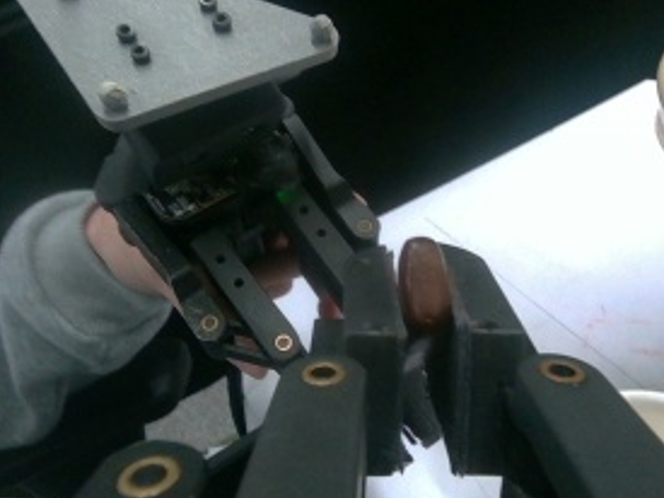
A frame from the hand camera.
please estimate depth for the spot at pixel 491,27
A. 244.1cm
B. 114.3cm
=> B.
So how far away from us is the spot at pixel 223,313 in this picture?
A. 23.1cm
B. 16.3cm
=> B.
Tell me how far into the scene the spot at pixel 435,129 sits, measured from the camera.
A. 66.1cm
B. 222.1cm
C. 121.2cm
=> C.
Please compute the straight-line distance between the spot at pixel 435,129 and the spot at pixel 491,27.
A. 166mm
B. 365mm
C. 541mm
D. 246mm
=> D.
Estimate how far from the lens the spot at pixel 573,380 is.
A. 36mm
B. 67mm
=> B.
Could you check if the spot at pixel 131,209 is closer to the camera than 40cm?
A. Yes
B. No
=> A.
